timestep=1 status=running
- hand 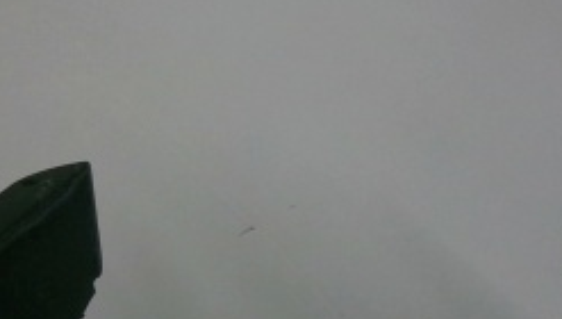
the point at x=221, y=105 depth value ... 8.3 inches
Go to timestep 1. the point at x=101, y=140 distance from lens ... 7.5 inches
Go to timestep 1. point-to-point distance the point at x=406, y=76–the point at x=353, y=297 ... 4.7 inches
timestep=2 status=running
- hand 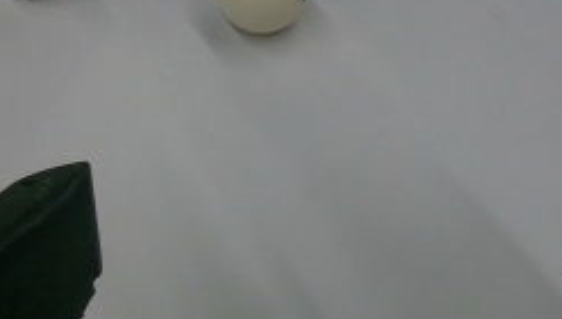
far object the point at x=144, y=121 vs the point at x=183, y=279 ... the point at x=144, y=121
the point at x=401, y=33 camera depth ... 8.8 inches
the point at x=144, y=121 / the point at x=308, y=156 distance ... 2.5 inches
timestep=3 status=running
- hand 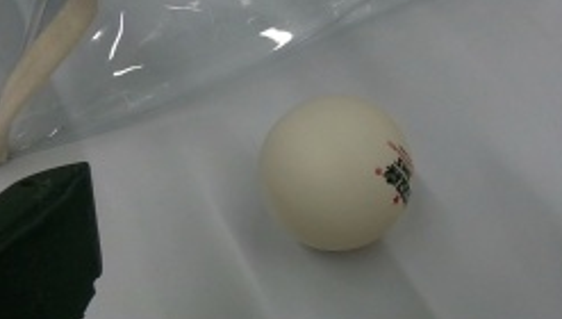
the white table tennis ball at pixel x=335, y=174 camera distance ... 4.4 inches
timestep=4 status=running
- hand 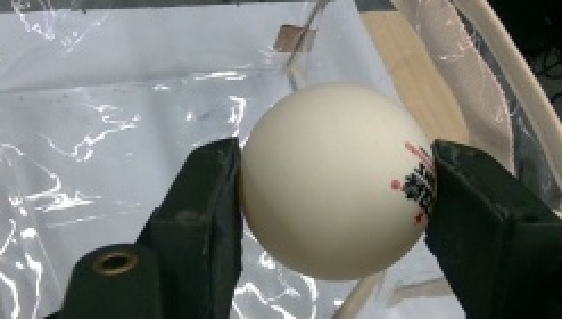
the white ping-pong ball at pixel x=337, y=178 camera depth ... 3.1 inches
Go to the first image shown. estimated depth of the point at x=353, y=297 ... 6.3 inches
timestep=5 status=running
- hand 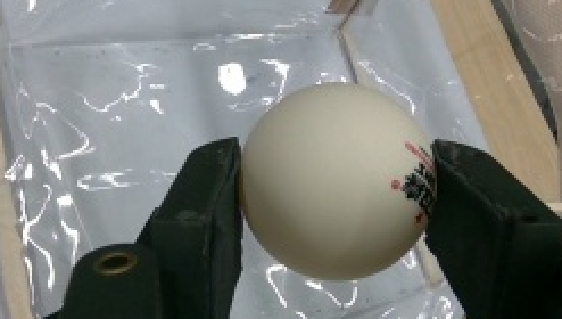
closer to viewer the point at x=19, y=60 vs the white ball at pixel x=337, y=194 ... the white ball at pixel x=337, y=194
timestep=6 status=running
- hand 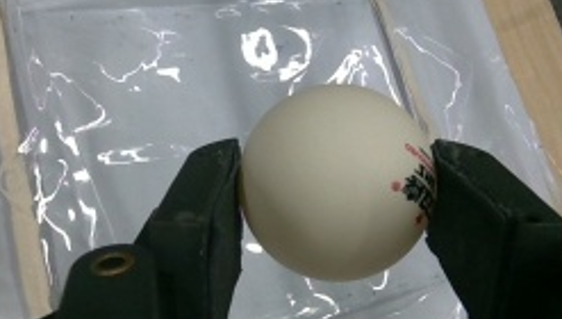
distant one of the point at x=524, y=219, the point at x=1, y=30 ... the point at x=1, y=30
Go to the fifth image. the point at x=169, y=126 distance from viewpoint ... 12.2 inches
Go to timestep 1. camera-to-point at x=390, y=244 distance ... 6.9 inches
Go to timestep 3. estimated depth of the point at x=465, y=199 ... 5.7 inches
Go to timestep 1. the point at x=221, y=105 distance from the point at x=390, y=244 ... 3.5 inches
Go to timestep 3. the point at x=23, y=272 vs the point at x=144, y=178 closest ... the point at x=23, y=272
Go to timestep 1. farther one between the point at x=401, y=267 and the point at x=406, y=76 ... the point at x=406, y=76
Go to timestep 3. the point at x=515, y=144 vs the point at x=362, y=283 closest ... the point at x=362, y=283
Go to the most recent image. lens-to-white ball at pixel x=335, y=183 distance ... 3.2 inches
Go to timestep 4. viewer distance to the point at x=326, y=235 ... 3.2 inches
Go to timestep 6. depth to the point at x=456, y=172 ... 3.3 inches
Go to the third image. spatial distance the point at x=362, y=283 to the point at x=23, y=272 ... 3.5 inches
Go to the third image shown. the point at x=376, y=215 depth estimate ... 4.5 inches
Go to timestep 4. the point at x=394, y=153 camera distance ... 3.3 inches
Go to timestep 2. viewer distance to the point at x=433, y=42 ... 8.7 inches
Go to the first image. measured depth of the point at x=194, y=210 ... 6.9 inches
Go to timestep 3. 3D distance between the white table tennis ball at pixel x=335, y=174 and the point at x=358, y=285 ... 1.5 inches
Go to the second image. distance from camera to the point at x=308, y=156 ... 7.3 inches
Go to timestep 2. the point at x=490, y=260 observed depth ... 6.6 inches
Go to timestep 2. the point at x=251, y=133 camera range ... 7.5 inches
